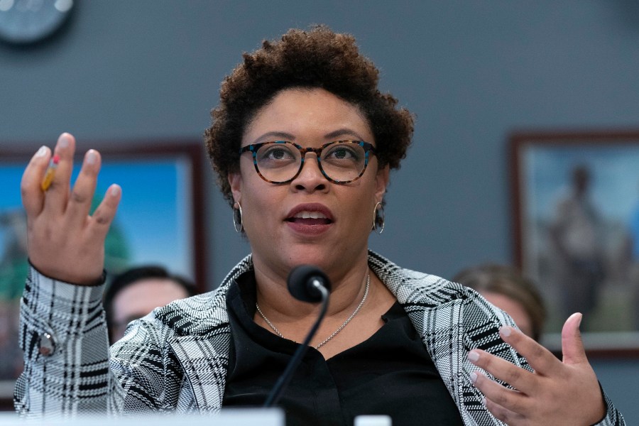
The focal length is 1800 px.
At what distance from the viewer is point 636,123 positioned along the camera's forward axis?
22.9 feet

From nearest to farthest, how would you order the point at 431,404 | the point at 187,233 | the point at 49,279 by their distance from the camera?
the point at 49,279 < the point at 431,404 < the point at 187,233

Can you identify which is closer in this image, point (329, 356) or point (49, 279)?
point (49, 279)

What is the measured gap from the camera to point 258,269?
3.74 m

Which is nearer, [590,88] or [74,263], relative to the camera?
[74,263]

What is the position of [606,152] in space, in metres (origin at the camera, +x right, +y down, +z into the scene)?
(1.10, -0.23, 6.91)

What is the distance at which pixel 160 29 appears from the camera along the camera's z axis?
6.87 m

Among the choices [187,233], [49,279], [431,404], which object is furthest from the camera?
[187,233]

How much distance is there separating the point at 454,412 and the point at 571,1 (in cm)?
396

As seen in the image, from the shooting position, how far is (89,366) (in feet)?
8.93

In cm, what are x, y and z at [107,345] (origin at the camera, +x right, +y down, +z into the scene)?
(-33, 20, 278)

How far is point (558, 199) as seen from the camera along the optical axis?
22.6ft

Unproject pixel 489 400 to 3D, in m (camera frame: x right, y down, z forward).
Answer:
(0.27, 0.30, 2.86)

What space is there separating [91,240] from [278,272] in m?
1.12

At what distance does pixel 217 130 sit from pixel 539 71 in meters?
3.30

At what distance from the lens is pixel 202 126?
22.4 feet

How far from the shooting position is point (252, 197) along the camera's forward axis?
141 inches

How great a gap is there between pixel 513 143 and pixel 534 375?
4073 mm

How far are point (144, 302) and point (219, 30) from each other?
68.6 inches

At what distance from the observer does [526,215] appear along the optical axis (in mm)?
6852

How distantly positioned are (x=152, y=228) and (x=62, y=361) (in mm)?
4048

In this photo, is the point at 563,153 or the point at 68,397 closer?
the point at 68,397

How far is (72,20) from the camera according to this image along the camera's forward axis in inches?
265
